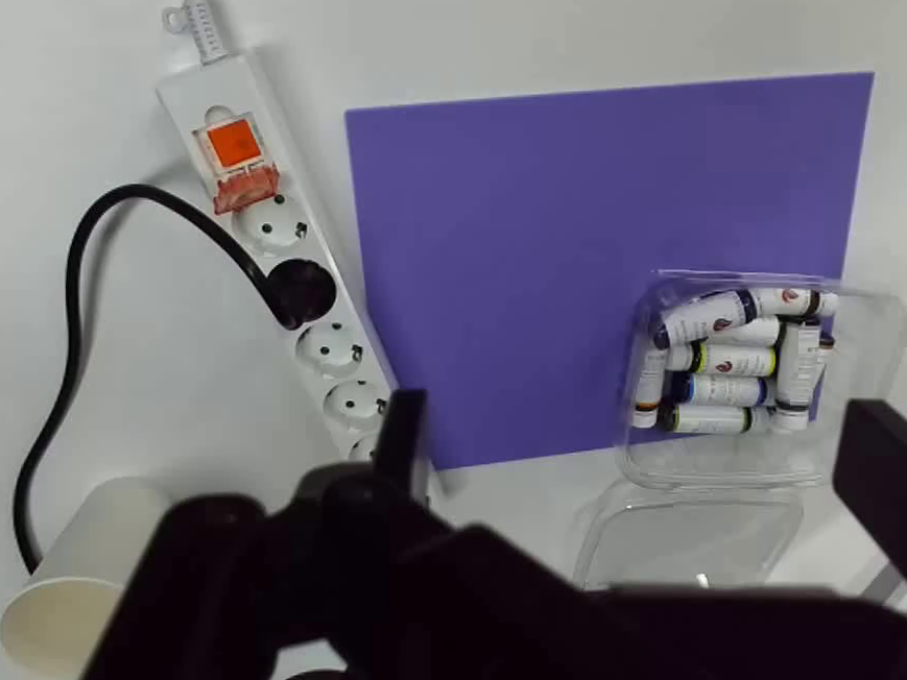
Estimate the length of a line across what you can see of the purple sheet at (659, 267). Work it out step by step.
Physical size ~ 32.5 cm
Endpoints: (367, 291), (843, 253)
Size in pixels = sqrt((843 - 367)**2 + (291 - 253)**2) = 478 px
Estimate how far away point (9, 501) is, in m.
0.507
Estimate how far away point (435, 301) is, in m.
0.495
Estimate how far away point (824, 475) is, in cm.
61.5
